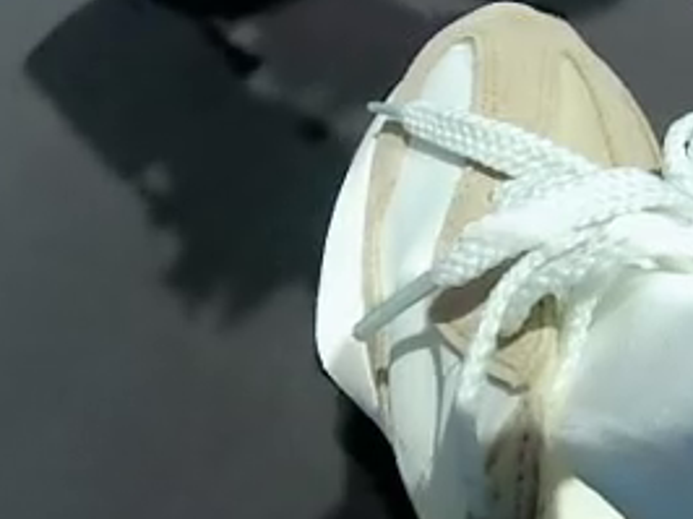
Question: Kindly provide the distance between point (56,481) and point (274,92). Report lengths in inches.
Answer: 9.0

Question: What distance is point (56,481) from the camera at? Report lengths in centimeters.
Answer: 22.7

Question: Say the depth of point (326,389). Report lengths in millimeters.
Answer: 229

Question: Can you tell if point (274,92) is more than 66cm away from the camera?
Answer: nope

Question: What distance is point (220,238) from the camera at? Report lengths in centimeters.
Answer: 26.6

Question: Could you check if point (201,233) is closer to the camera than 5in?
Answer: nope

